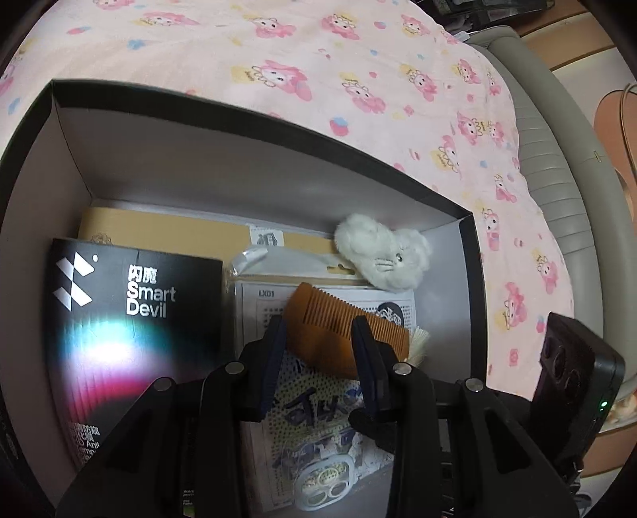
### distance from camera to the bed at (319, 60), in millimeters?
280mm

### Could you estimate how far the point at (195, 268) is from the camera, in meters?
0.115m

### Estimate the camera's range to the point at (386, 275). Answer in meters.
0.176m

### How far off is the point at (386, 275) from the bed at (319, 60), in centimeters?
33.4cm

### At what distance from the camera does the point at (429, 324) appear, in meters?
0.214m

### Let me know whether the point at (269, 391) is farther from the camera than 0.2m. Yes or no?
no

